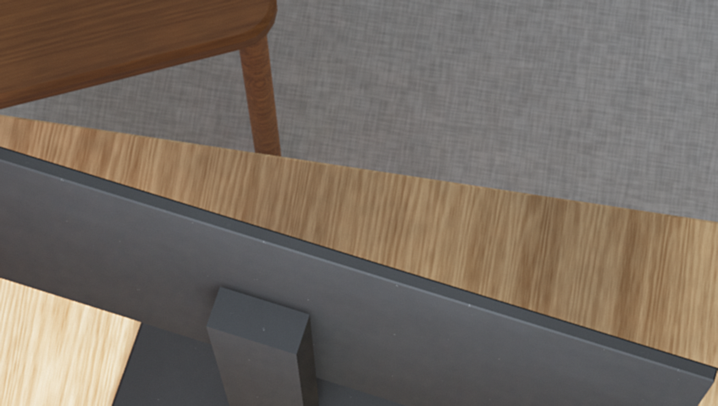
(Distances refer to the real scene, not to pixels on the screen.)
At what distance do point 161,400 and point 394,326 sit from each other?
0.340m

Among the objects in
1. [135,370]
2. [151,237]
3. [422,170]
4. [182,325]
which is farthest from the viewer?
[422,170]

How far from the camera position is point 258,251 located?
1.249 metres

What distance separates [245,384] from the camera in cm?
147.8

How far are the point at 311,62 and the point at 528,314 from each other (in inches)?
55.25

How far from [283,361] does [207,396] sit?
0.248 m

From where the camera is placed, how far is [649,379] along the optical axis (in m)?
1.243

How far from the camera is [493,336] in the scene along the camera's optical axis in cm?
126.2

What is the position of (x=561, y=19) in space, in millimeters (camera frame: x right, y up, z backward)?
(228, 207, -2607)

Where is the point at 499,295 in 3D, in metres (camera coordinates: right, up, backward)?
(0.099, -0.065, -1.638)

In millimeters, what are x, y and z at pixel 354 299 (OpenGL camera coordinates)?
(-3, -54, -1284)

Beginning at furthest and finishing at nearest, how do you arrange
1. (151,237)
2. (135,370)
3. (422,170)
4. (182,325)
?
(422,170) > (135,370) > (182,325) > (151,237)

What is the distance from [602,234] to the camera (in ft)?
5.413

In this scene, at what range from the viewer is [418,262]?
164.5 cm

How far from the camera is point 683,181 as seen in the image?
2.553 meters

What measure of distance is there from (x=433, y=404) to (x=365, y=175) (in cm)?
23.5

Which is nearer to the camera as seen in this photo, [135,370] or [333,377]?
[333,377]

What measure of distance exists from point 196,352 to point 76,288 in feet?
0.490

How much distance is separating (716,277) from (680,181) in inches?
36.27

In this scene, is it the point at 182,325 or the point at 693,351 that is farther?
the point at 693,351

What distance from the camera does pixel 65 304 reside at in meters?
1.637

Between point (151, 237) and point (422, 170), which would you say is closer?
point (151, 237)

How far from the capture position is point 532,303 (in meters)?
1.636
